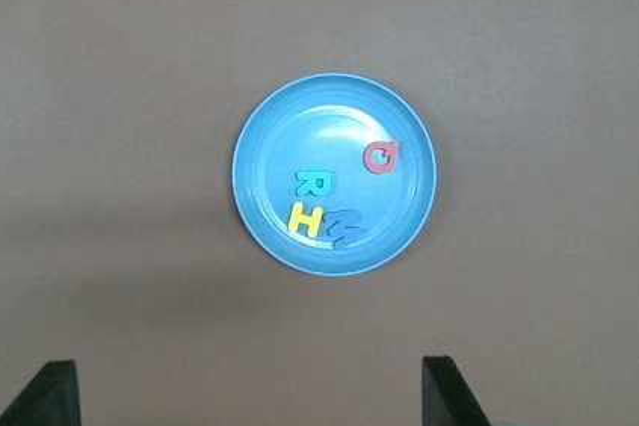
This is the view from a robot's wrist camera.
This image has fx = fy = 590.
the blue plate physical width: 20 cm
